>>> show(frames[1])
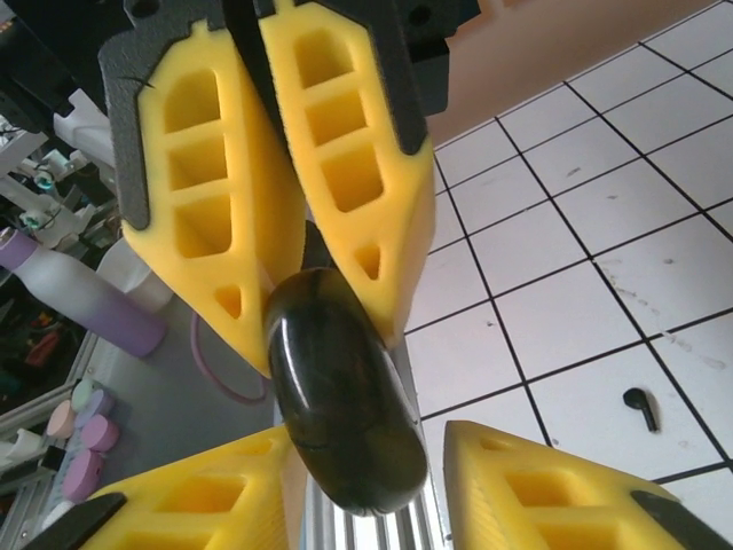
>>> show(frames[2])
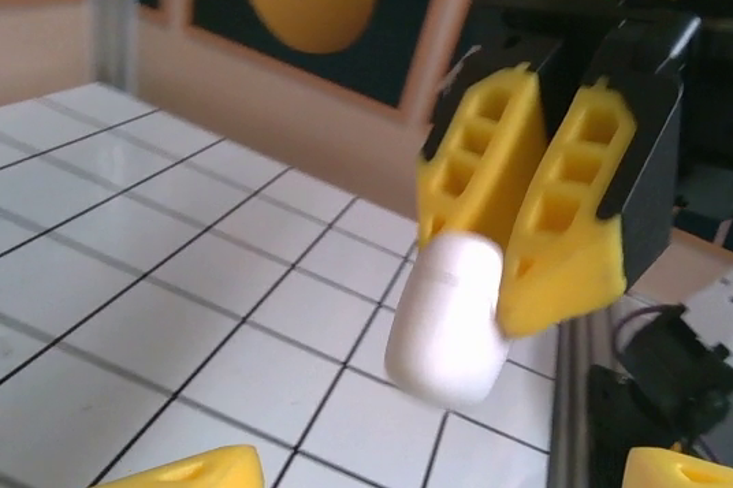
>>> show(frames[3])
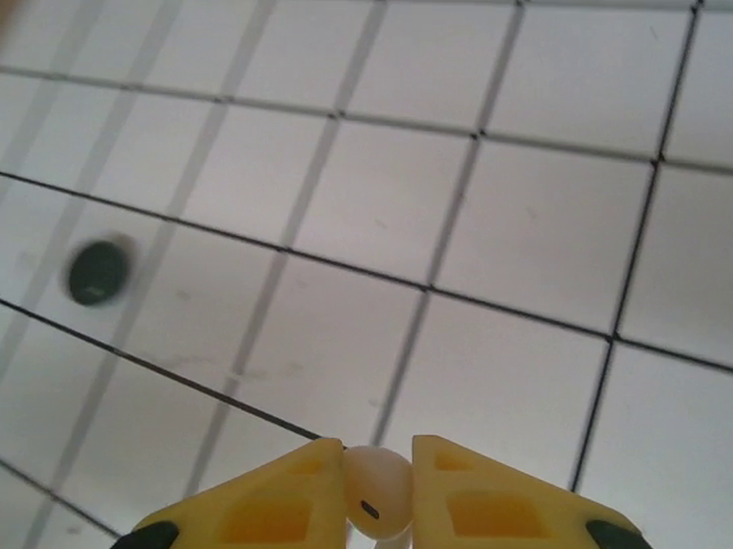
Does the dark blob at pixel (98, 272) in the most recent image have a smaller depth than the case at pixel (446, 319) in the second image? no
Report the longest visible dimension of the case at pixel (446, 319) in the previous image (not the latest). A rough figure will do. around 4cm
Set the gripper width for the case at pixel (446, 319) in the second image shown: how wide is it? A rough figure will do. around 3cm
